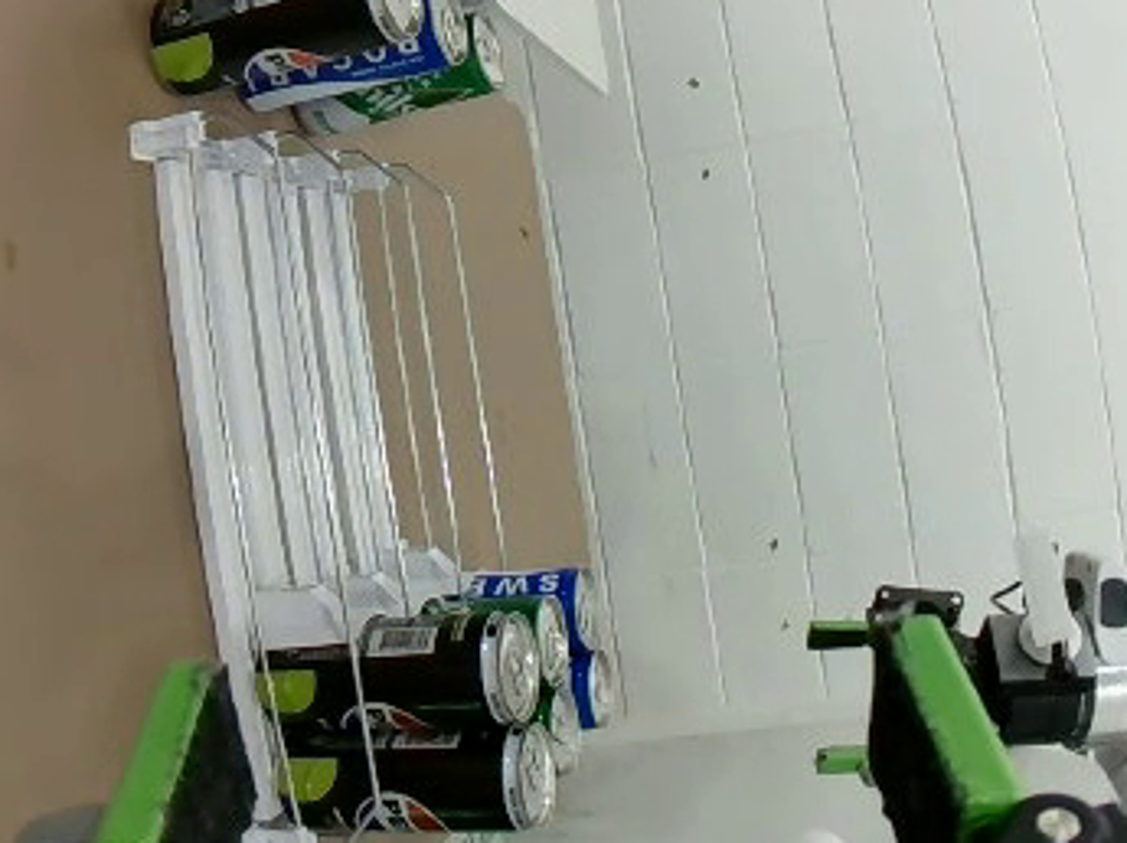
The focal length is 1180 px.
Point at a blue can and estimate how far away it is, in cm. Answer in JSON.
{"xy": [279, 80], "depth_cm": 62.4}
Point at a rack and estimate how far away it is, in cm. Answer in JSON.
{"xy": [315, 259], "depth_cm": 71.5}
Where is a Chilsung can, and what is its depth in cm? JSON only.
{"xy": [452, 782], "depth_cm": 53.3}
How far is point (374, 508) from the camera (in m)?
0.739
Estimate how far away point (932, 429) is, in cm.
204.3
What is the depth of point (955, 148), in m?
2.047
